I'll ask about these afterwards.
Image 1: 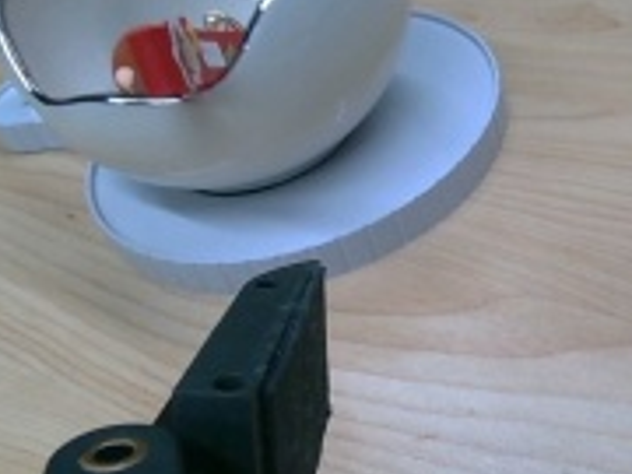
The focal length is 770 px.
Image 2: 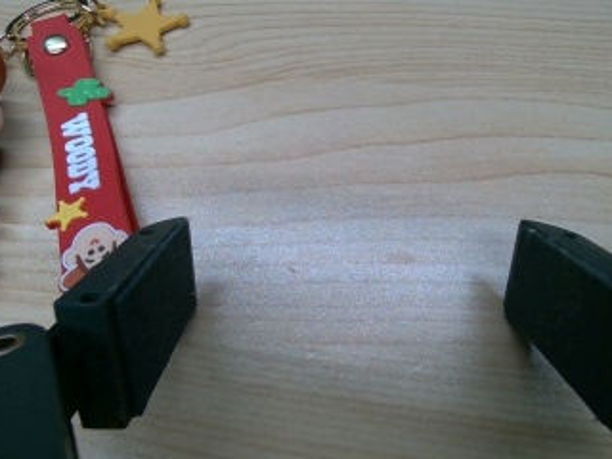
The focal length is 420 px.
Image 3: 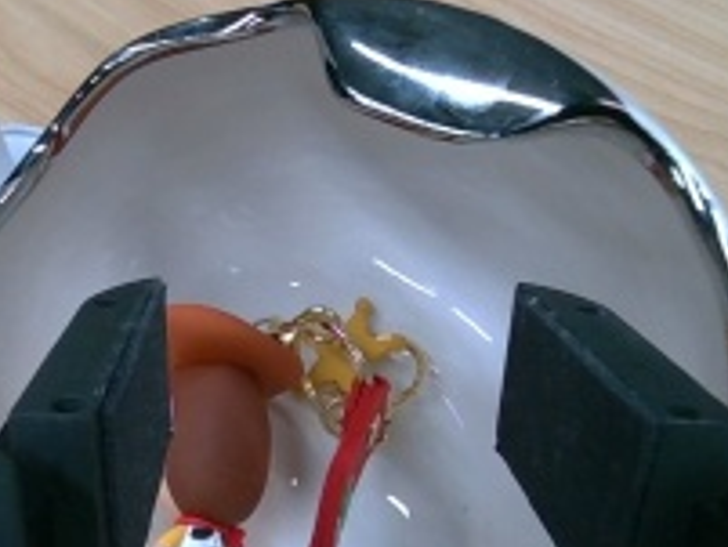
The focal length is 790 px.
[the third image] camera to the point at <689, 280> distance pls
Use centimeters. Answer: 12.0
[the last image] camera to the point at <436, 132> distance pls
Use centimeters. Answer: 11.5
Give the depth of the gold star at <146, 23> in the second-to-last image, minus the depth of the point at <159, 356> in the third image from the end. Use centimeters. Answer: -10.5
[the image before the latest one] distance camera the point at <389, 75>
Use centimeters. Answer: 13.9
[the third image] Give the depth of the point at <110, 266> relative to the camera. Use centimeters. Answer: 16.0
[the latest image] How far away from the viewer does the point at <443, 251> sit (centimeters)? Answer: 17.0
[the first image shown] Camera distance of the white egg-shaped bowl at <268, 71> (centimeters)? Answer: 22.6
